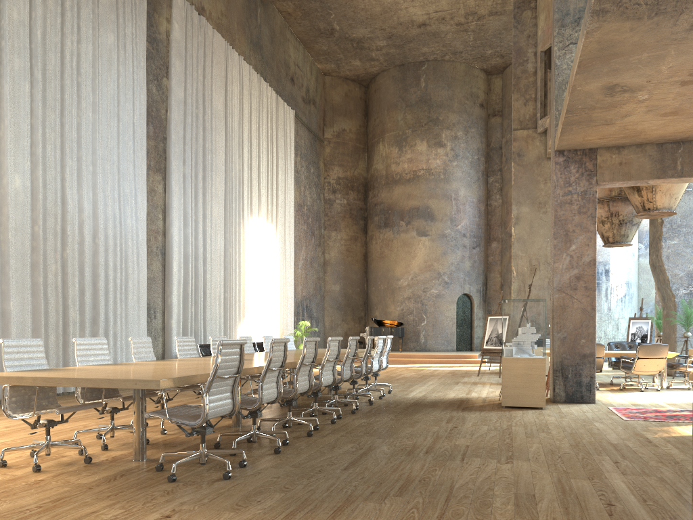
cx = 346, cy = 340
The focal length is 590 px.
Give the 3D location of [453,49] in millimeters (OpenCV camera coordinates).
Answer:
(3977, -10772, 22048)

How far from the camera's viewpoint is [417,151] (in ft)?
75.7

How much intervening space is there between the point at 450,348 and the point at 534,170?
881 cm

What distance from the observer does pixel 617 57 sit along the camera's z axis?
19.7 ft

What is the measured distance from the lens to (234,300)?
16.1 meters

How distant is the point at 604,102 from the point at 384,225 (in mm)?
16873

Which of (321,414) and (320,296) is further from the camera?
(320,296)

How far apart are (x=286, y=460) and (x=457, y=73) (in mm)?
21831

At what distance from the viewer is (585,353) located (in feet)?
29.6

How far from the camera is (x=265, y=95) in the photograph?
18.0m

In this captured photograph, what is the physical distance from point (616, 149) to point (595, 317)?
2.52m

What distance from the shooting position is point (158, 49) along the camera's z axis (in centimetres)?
1281

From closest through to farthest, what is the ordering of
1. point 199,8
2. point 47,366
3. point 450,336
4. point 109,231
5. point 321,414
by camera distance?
1. point 47,366
2. point 321,414
3. point 109,231
4. point 199,8
5. point 450,336

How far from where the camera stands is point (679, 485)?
4192mm

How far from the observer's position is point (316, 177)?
23.3 metres

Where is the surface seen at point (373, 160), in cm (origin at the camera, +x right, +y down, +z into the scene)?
(110, -743, 2453)

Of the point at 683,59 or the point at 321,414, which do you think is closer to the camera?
the point at 683,59

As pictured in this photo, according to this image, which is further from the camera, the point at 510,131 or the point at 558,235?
the point at 510,131

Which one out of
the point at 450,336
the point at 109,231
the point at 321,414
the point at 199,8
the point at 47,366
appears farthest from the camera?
the point at 450,336

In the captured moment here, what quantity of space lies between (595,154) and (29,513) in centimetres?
869

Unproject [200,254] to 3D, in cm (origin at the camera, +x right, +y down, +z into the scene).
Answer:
(-352, -206, 1434)

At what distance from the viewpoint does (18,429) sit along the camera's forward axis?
21.6 feet

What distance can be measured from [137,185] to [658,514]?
435 inches
